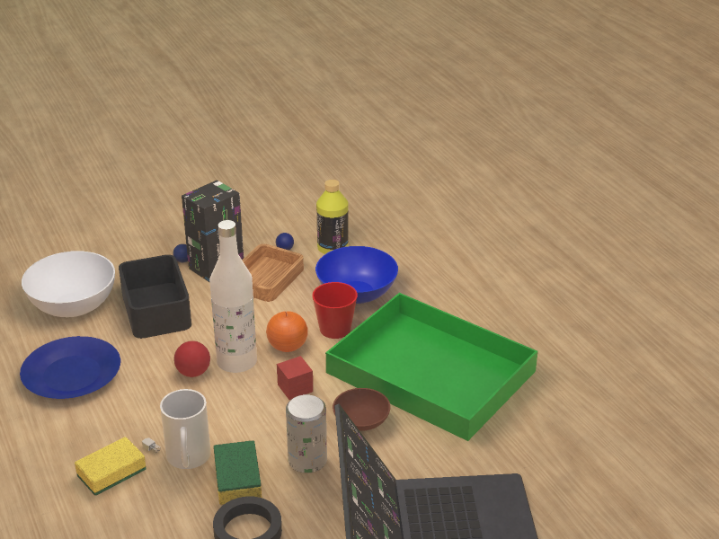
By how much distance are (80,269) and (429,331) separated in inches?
28.67

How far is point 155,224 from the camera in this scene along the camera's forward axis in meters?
2.57

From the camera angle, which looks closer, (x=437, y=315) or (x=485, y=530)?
(x=485, y=530)

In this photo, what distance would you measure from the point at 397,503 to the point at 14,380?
76.9 cm

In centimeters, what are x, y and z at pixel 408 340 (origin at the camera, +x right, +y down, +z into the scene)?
(9.4, 13.8, 221.9)

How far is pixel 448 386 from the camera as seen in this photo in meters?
2.11

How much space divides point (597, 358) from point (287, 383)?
1.941ft

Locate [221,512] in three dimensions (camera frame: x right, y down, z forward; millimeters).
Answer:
(-218, 384, 1820)

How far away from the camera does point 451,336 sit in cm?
223.1

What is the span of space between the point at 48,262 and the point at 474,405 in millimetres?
918

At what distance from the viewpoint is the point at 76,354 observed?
7.152 feet

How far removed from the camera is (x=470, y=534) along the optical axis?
1.80 metres

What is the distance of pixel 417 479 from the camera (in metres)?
1.90

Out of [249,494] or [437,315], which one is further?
[437,315]

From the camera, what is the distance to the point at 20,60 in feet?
10.82

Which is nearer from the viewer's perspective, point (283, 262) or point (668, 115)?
point (283, 262)

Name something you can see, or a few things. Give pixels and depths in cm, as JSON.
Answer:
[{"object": "plate", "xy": [70, 367], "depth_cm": 214.8}, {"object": "sponge", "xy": [236, 471], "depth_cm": 187.9}]

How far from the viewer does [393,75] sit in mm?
3223
